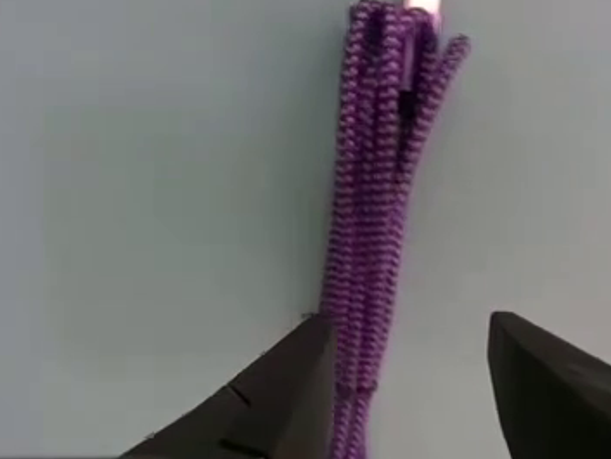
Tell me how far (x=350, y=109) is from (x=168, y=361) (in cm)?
8.2

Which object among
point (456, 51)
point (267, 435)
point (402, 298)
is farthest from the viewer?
point (402, 298)

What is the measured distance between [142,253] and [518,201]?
100 mm

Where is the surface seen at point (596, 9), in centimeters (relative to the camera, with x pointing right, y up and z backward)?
(7.4, 5.6, -13.7)

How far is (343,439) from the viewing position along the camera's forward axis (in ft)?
0.48

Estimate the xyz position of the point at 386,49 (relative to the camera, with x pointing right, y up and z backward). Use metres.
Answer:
(0.018, 0.040, -0.125)

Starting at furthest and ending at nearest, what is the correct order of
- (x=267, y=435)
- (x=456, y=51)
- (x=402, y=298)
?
(x=402, y=298), (x=456, y=51), (x=267, y=435)

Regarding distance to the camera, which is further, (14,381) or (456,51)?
(14,381)

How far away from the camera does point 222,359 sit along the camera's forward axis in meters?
0.16

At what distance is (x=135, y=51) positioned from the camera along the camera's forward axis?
13.7 cm

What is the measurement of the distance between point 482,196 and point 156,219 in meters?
0.09

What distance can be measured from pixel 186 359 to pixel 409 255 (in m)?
0.07

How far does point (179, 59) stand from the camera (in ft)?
0.45

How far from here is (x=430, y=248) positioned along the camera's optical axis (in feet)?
0.49

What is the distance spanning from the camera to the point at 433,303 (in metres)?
0.15

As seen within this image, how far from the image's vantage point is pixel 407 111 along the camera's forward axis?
0.13 metres

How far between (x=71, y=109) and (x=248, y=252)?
0.05m

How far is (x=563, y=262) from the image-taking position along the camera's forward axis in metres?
0.15

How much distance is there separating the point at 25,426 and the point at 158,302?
0.05 meters

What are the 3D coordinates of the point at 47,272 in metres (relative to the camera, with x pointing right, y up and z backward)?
(-0.064, -0.011, -0.149)

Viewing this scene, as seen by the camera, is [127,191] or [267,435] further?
[127,191]

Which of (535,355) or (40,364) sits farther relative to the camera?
(40,364)

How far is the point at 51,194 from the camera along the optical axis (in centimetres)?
14.4
